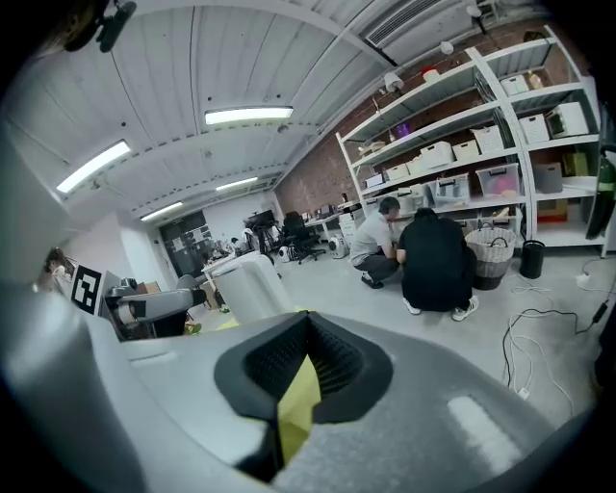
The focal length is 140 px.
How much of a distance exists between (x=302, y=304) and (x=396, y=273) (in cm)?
115.6

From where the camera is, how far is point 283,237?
4.08 meters

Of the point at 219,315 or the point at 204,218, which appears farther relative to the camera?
the point at 204,218

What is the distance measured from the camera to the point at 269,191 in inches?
207.29

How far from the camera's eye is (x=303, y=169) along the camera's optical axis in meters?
3.77

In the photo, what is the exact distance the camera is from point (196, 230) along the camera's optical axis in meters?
4.39

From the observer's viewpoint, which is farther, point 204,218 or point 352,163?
point 204,218

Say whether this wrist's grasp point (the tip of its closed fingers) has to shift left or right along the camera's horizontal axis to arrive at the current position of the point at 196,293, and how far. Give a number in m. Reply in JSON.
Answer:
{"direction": "left", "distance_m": 0.140}

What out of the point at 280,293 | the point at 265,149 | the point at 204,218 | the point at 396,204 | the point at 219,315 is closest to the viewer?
the point at 280,293

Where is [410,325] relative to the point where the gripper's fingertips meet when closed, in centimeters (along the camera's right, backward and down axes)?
(73.9, -73.4, 54.6)

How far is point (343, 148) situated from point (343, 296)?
197.9cm

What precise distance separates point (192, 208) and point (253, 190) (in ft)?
7.28

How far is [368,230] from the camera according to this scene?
129.0cm

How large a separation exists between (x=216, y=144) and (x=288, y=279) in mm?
2871

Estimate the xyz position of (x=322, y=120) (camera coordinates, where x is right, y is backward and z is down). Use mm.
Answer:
(303, -2603, -2646)

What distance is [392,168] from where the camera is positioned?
1.46 meters

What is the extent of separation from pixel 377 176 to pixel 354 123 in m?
1.17

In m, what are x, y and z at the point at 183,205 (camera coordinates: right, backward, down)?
(-3.820, -3.551, -1.138)

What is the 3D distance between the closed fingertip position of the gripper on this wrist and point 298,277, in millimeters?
2390

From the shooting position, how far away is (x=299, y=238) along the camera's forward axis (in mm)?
3235

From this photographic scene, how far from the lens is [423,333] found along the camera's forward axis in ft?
2.38

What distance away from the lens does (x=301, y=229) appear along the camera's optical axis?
3.25 m

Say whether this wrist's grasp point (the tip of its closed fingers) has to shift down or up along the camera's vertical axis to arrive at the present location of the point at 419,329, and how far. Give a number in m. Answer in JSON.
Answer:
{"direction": "down", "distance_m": 0.546}

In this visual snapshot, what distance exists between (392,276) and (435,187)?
3.541 ft

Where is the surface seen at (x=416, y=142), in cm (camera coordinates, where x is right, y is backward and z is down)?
(129.3, -131.0, -120.5)

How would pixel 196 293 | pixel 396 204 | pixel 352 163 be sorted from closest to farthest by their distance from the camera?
pixel 196 293 < pixel 396 204 < pixel 352 163

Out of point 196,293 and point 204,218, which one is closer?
point 196,293
